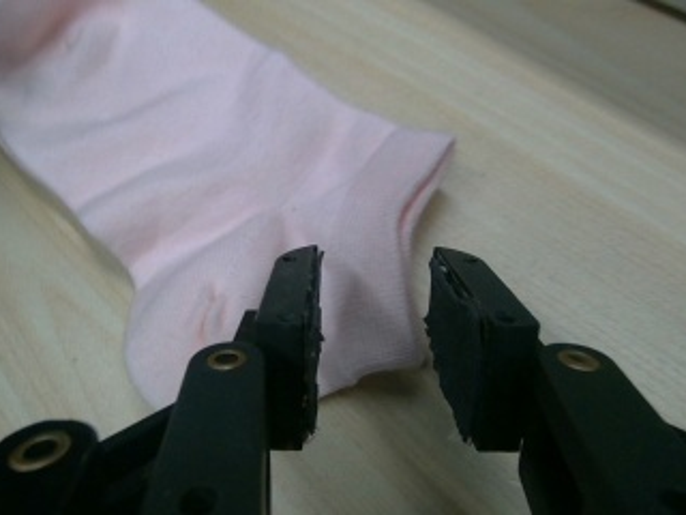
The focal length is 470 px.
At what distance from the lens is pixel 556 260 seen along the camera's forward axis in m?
0.123

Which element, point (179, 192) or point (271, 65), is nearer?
point (179, 192)

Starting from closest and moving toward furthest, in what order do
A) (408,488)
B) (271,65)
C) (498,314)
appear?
(498,314) < (408,488) < (271,65)

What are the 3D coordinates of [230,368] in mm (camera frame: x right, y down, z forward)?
(-16, 16, 65)

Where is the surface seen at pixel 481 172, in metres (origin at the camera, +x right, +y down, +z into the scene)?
(0.040, -0.025, 0.137)

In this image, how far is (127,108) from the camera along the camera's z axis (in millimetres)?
153

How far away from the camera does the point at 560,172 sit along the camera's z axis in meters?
0.133

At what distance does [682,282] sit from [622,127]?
0.048m

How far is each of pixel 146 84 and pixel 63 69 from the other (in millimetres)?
35

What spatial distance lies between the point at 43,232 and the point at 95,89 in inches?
2.09

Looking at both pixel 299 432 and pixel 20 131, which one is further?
pixel 20 131

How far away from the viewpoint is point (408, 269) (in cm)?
10.1

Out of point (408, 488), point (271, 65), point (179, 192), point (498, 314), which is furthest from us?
point (271, 65)

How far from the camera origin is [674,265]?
0.392ft

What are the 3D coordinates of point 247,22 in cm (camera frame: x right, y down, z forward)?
(-3.6, -8.9, 17.4)

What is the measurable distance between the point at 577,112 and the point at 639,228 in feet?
0.132

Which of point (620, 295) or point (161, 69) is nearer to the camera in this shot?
point (620, 295)

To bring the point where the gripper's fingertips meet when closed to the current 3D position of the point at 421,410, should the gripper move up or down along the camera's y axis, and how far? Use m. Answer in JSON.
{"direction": "down", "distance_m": 0.031}

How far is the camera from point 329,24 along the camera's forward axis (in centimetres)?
16.8

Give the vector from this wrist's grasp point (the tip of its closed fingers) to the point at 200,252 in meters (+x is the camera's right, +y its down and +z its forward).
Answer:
(-0.043, -0.008, 0.005)

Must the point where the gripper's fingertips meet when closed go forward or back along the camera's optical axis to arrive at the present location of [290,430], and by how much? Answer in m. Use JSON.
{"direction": "back", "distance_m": 0.041}

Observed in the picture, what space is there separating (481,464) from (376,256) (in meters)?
0.054

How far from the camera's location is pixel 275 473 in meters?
0.111

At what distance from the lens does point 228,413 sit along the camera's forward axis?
0.188 feet

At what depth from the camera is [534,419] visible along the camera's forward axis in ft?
0.222

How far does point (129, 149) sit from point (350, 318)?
0.307 feet

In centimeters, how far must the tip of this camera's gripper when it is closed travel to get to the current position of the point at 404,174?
2.8
